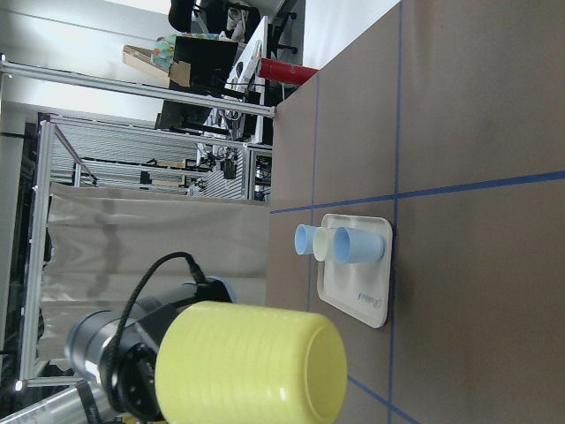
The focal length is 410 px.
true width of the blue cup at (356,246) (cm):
6.2
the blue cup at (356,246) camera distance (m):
0.782
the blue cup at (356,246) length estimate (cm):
10.1
